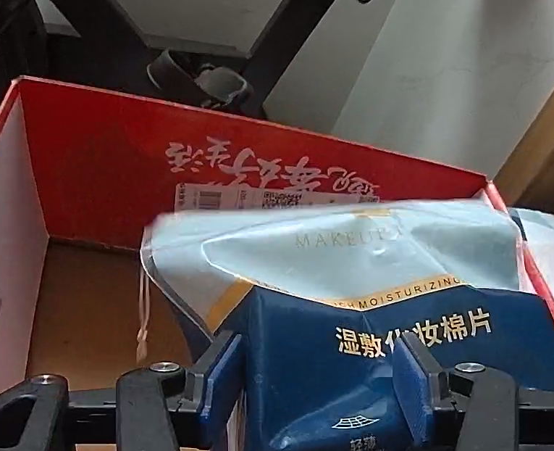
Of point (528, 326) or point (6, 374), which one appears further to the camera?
point (6, 374)

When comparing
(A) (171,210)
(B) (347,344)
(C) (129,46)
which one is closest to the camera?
(B) (347,344)

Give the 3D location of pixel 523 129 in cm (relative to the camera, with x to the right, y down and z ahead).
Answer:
(32.9, -12.8, 66.3)

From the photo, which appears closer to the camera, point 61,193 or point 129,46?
point 61,193

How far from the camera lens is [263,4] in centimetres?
101.9

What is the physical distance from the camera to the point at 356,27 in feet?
3.599

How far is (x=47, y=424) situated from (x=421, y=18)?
102.0 centimetres

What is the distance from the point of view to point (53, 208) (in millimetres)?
316

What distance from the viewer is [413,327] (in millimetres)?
160

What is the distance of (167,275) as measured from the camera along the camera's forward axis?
0.169 m

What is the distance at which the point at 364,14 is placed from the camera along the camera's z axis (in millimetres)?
1074

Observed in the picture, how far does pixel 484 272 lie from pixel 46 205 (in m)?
0.253

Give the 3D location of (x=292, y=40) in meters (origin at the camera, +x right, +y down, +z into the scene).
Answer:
(0.022, -0.281, 0.795)

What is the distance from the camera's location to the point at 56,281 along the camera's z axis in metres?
0.317

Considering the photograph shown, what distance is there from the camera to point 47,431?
7.7 centimetres

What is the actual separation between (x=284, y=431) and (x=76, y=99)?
0.211 m

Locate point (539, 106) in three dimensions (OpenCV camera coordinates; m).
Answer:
(0.342, -0.156, 0.639)

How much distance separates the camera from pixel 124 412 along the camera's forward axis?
86 millimetres

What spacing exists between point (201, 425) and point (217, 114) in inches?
8.54

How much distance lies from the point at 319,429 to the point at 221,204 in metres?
0.211

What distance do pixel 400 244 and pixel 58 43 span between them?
746 mm

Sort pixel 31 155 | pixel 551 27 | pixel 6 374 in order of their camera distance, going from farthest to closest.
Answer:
pixel 551 27
pixel 31 155
pixel 6 374

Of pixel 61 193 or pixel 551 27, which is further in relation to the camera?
pixel 551 27
